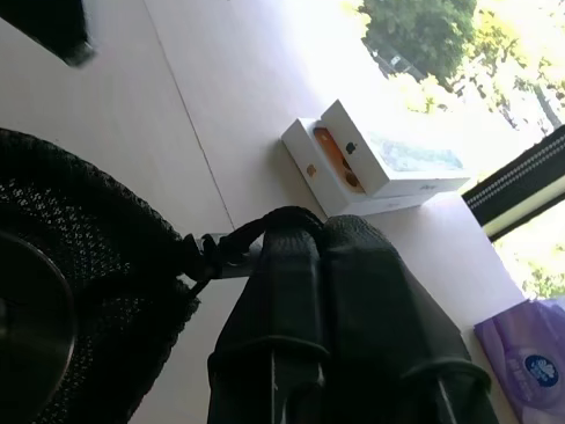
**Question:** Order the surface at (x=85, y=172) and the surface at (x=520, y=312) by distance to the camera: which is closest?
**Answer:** The surface at (x=85, y=172) is the nearer one.

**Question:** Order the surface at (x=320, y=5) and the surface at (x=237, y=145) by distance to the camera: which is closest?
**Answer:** The surface at (x=237, y=145) is the nearer one.

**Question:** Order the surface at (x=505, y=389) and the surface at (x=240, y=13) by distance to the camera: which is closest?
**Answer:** The surface at (x=505, y=389) is the nearer one.

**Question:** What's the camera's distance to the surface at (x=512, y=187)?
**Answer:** Roughly 80.7 cm.

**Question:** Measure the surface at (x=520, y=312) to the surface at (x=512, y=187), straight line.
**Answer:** Just about 43.9 cm.

